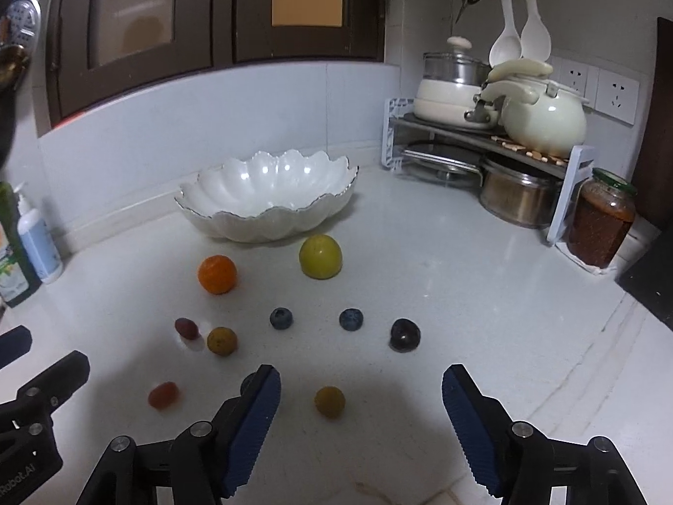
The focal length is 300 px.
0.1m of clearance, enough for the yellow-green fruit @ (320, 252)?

yes

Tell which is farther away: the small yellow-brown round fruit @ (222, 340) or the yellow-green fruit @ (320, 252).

the yellow-green fruit

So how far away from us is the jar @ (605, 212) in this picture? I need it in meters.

about 0.324m

